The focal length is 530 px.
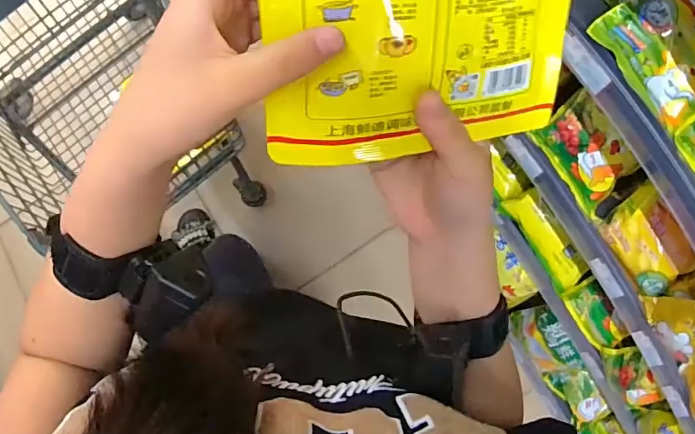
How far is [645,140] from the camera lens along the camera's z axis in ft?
1.636

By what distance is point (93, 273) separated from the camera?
0.865 ft

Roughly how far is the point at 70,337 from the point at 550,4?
0.335m

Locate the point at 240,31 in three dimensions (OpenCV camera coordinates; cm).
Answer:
(-5.1, -8.8, 23.6)

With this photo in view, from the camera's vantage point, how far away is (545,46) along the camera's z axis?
26.0cm

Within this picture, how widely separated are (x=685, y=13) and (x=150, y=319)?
545mm

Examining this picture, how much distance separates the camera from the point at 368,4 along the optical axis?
0.211m

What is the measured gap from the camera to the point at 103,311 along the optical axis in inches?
11.50

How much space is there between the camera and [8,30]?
89.3 centimetres

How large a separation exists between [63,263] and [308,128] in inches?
6.09

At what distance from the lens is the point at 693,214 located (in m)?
0.482

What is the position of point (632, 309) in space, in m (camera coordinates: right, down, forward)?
(0.439, 0.158, 0.717)

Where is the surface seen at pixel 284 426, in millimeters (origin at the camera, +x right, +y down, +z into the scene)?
(-31, 115, 269)

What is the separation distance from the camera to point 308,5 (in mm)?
211

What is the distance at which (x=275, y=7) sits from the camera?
8.39 inches
